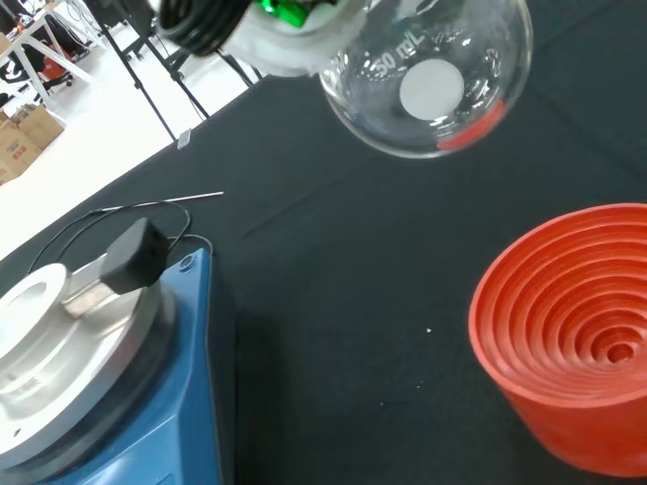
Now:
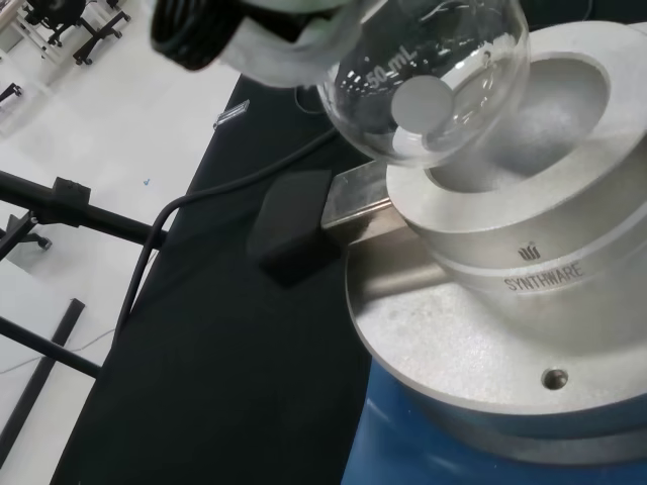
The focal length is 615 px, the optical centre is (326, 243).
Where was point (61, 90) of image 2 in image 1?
out of view
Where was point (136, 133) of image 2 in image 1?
out of view
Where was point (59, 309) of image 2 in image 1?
out of view
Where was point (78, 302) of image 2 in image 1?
out of view
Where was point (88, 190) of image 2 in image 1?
out of view
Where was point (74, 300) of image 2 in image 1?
out of view
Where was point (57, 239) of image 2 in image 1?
out of view
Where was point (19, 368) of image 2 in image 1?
out of view
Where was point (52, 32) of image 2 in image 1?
out of view
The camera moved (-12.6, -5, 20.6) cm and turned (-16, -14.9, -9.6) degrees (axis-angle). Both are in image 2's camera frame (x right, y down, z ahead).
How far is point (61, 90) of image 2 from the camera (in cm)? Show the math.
In image 1: out of view, so can't triangulate
Estimated depth ≈ 556.3 cm
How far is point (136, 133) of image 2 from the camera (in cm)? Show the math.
In image 1: out of view, so can't triangulate
Estimated depth ≈ 356.7 cm
